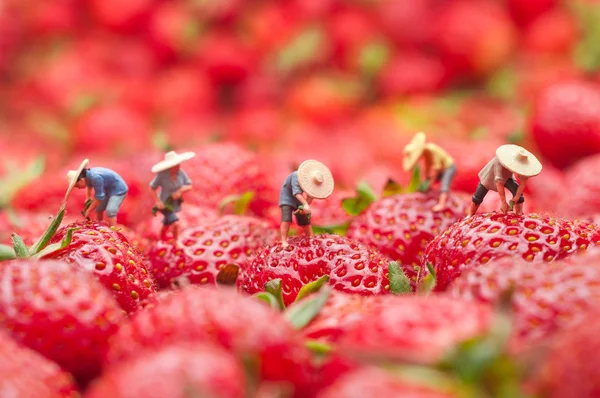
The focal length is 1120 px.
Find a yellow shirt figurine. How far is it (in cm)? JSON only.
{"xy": [431, 165], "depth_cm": 27.9}
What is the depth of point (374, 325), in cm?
19.7
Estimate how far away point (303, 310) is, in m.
0.22
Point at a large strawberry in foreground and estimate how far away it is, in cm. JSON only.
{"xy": [219, 330], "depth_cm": 19.9}
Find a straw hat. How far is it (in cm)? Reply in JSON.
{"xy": [518, 160], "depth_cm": 23.9}
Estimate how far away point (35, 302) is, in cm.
21.5
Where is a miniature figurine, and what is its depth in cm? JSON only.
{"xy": [170, 189], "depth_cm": 26.7}
